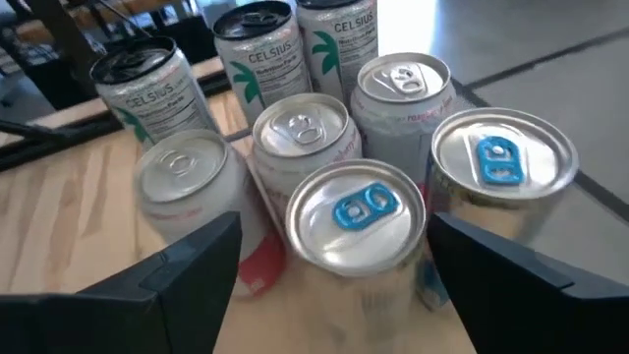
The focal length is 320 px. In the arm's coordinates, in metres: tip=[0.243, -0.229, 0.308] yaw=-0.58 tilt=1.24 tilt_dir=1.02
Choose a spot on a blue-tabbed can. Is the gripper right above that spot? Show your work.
Blue-tabbed can: pixel (359, 221)
Spot straight below the gripper: (344, 250)
Offset right in the picture ≈ 0.007 m
Offset up in the picture ≈ 0.011 m
Picture right, in the arm's axes = (cos(yaw), sin(yaw)) = (cos(-0.58), sin(-0.58)) = (0.836, -0.548)
Picture up, in the arm's axes = (-sin(yaw), cos(yaw)) = (0.548, 0.836)
Move = offset right × picture right + offset up × picture up = 0.007 × (0.836, -0.548) + 0.011 × (0.548, 0.836) = (0.012, 0.005) m
Target = tip + move = (0.243, -0.229) + (0.012, 0.005) = (0.255, -0.224) m
Length of the move = √(0.012² + 0.005²) = 0.013 m
Lined up (within 0.02 m)? 0.013 < 0.02, so yes
